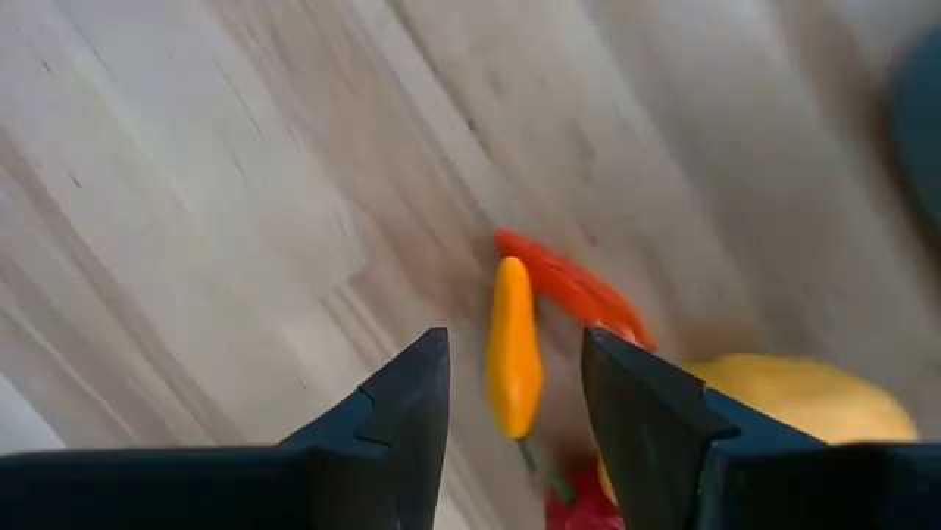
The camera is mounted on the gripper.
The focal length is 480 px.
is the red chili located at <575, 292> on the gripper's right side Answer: Yep.
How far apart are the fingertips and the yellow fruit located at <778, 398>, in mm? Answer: Around 62 mm.
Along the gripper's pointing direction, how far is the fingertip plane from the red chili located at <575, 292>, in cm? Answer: Around 3.1 cm.
